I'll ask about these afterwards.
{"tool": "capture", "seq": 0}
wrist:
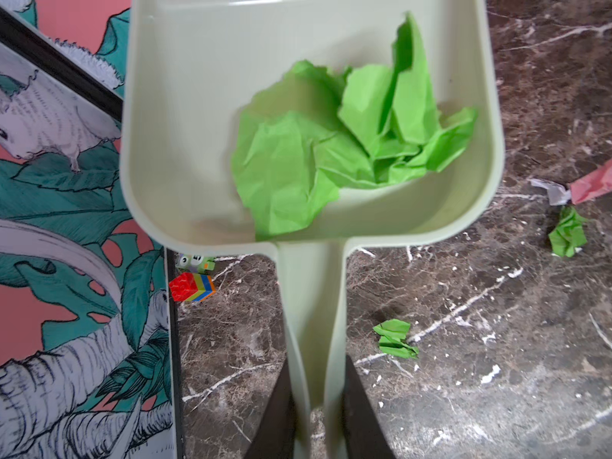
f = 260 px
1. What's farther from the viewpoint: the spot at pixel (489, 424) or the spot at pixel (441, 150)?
I'd go with the spot at pixel (489, 424).
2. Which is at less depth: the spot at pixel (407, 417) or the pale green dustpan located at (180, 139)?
the pale green dustpan located at (180, 139)
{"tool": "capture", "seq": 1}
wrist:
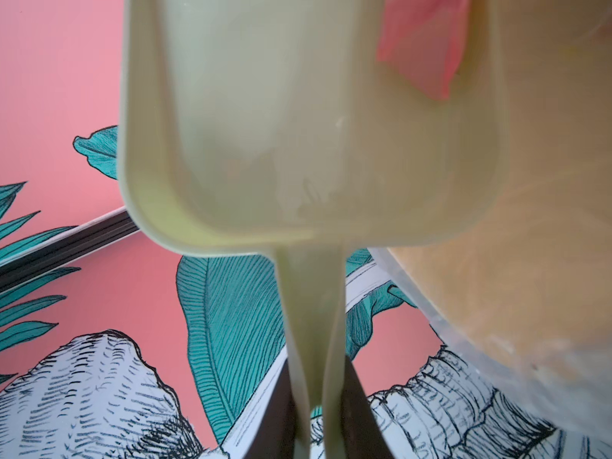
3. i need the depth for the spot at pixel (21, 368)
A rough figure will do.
It's 44 cm away.
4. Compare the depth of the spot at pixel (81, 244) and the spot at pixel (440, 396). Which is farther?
The more distant is the spot at pixel (81, 244).
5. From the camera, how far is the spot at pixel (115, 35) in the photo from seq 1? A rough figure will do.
Its depth is about 31 cm.
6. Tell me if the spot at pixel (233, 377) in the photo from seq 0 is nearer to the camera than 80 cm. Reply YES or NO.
YES.
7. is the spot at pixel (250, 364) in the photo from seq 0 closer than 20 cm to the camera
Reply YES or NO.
NO.
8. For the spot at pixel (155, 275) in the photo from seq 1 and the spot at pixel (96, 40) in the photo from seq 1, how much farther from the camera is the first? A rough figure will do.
The spot at pixel (155, 275) in the photo from seq 1 sits 18 cm further back.
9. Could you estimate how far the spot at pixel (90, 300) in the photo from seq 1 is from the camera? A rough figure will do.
Its depth is about 48 cm.
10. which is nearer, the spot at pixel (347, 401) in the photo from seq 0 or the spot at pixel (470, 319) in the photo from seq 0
That would be the spot at pixel (347, 401) in the photo from seq 0.
